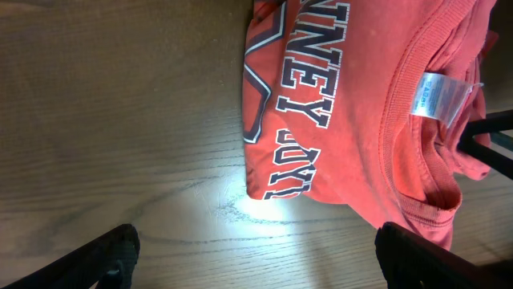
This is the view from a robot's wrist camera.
[INFO] approach-axis distance from the jaw tips to the red fabric at (374, 159): 9.2 cm
[INFO] the red fabric at (374, 159) lateral side vs the fingertips: Right
